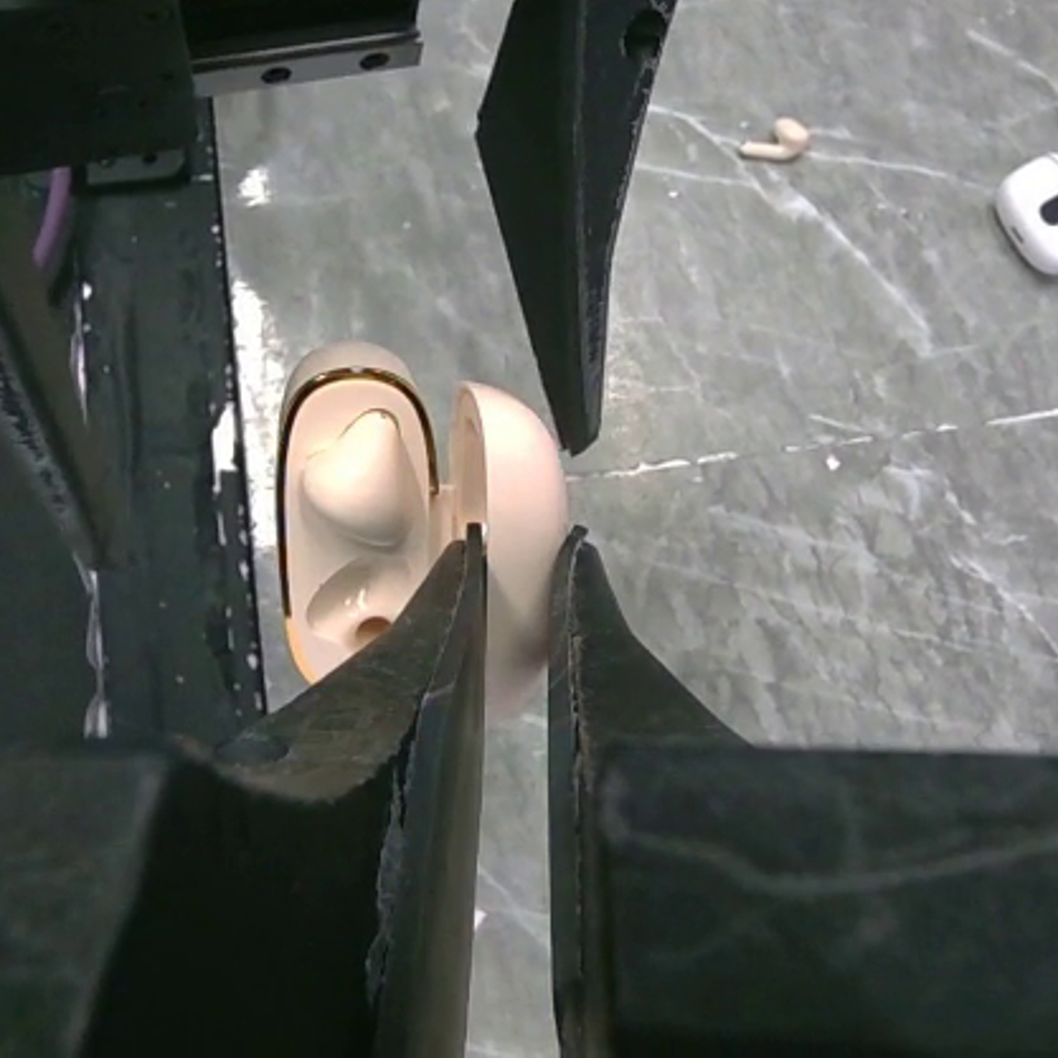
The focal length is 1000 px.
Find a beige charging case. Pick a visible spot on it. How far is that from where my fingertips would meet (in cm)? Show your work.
Where the fingertips would meet: at (520, 568), depth ≈ 14.9 cm
Beige charging case: at (371, 511), depth ≈ 14.1 cm
Forward = object depth − fingertip depth = 14.1 − 14.9 = -0.8 cm
Right of the fingertips ≈ -2.1 cm
Down from the fingertips ≈ -0.9 cm
Total distance = √(forward² + right² + down²) = √((-0.8)² + (-2.1)² + (-0.9)²) = 2.4 cm
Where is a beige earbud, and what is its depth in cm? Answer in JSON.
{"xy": [787, 145], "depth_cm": 46.6}
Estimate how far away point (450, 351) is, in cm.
44.2
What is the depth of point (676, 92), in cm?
47.2
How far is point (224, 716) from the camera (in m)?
0.407
